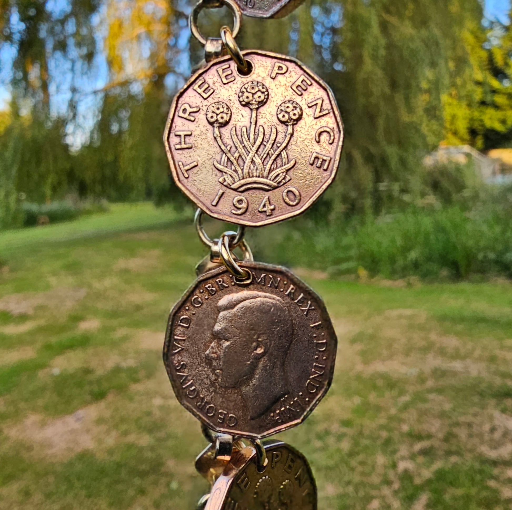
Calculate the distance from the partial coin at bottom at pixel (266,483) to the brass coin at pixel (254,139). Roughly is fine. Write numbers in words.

four centimetres

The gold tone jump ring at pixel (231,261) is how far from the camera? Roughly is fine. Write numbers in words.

eight centimetres

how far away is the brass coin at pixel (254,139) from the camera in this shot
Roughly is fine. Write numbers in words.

eight centimetres

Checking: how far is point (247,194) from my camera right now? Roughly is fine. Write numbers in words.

eight centimetres

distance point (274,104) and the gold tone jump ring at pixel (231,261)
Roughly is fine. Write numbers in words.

two centimetres

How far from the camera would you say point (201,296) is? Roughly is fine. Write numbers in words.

eight centimetres

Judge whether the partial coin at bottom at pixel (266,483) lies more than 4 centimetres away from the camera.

yes

